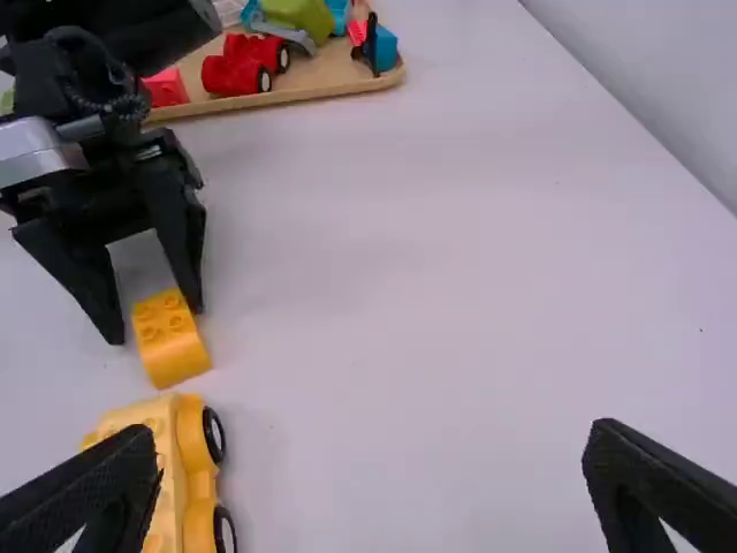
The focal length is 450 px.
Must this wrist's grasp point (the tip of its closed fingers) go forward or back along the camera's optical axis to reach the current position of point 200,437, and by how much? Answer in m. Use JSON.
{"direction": "forward", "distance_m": 0.112}

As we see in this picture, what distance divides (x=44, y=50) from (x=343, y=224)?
0.634 ft

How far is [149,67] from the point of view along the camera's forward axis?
272mm

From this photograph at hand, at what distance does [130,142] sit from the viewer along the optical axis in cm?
25.1

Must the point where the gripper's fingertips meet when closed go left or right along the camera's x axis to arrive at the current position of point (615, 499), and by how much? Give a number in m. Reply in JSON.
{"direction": "right", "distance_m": 0.045}

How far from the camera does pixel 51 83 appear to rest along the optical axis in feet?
0.64

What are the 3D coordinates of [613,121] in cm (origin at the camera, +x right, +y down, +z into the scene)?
(22.2, -14.6, 40.9)

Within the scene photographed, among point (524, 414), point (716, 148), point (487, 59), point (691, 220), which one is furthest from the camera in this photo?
point (487, 59)

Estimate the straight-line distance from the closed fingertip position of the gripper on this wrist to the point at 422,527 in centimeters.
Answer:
14.1

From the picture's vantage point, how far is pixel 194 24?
0.860ft

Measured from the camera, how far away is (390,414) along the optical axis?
9.55 inches

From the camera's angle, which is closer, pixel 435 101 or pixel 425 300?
pixel 425 300

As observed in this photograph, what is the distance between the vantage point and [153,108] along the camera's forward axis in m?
0.41

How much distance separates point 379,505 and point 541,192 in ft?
0.84

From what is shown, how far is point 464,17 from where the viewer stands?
0.55 metres

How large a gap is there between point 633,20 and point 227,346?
0.47 meters

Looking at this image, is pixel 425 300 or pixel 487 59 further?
pixel 487 59

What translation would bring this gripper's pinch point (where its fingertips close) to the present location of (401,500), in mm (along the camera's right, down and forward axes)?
(14, 70, 121)

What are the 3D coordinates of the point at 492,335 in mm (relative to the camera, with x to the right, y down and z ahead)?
(73, 32, 272)

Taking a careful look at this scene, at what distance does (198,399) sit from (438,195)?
0.737 ft

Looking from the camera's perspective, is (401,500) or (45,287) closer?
(401,500)

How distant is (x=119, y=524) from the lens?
8.2 centimetres

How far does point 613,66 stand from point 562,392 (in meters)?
0.38

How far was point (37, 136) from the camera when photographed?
0.19m

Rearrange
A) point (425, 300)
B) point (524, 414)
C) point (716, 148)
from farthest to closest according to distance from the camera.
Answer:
point (716, 148) > point (425, 300) > point (524, 414)

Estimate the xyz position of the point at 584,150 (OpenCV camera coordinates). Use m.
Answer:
(0.183, -0.112, 0.383)

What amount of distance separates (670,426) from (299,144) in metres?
0.33
